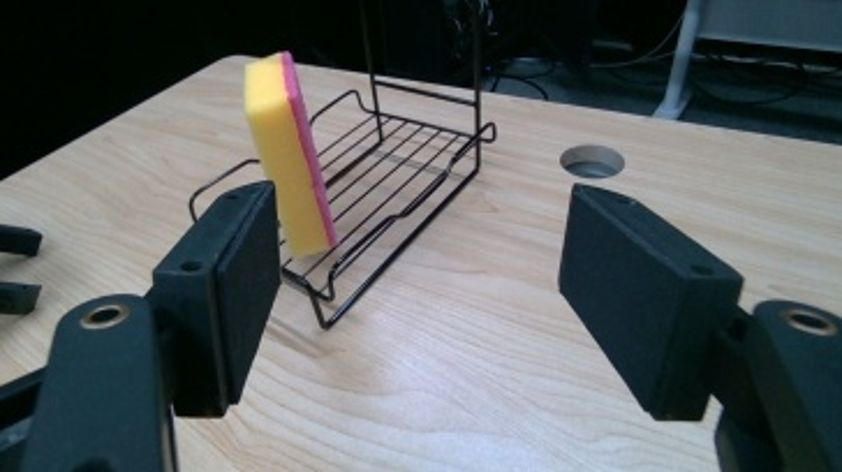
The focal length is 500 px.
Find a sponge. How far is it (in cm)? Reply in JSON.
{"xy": [274, 98], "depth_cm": 26.1}
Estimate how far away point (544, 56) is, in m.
2.04
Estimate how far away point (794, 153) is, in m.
0.38
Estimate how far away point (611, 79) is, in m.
1.86
